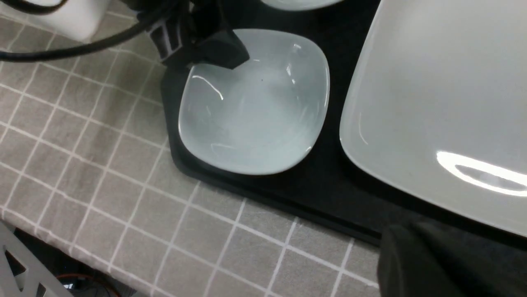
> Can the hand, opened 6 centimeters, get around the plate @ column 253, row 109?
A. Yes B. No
B. No
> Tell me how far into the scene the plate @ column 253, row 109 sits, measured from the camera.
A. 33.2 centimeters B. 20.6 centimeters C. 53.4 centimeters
A. 33.2 centimeters
